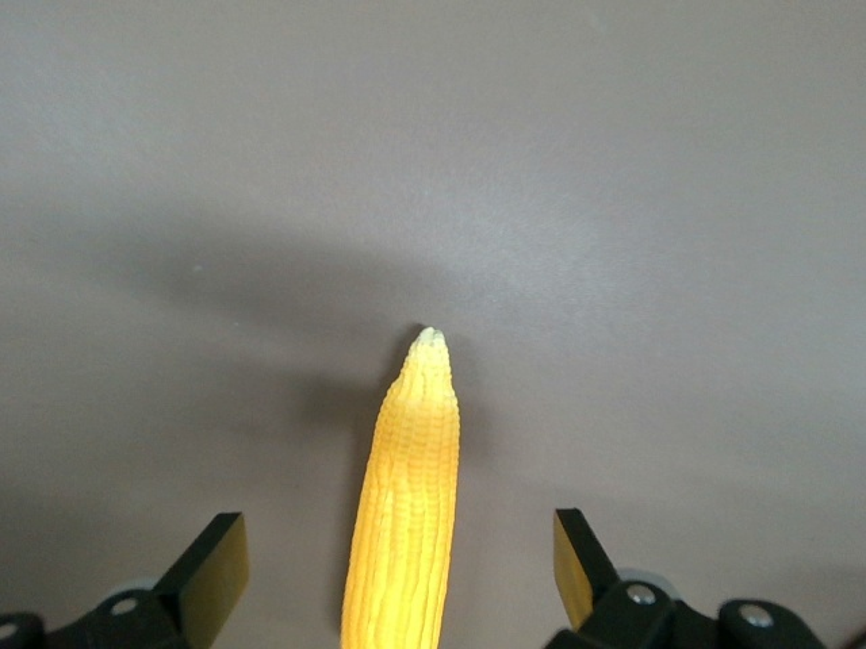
hand lined up w/ the corn to within 2 centimeters? Reply YES or NO.
NO
Would a 10 centimeters advance of the TCP along its approach vector fall short of the corn? Reply YES or NO.
NO
